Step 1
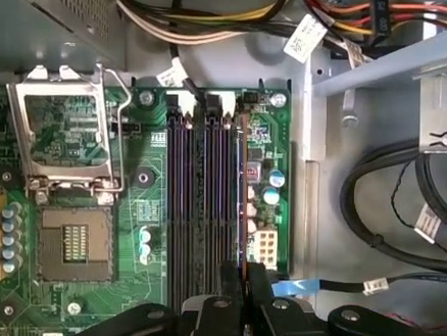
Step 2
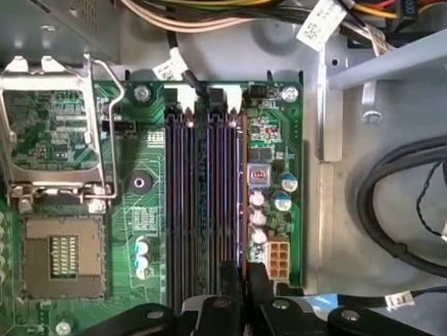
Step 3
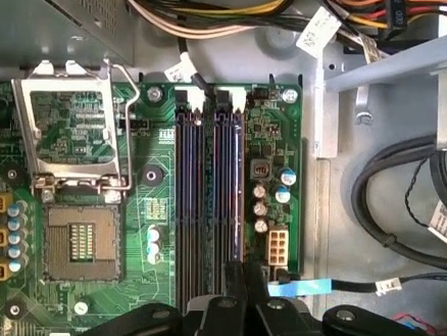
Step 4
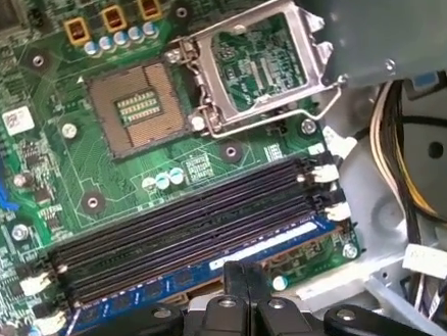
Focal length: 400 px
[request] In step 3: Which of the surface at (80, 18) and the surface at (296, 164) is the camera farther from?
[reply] surface at (296, 164)
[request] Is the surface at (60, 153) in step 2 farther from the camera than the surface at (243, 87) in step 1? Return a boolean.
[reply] false
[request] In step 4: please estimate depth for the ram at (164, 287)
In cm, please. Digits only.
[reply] 19.0
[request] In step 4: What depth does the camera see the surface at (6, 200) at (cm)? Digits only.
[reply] 18.4
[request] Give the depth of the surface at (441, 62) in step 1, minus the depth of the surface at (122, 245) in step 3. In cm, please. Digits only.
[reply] -10.9
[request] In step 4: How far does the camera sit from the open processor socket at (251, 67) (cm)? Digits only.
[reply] 20.6
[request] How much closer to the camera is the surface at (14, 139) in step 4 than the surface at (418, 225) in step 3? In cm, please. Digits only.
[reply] 4.2
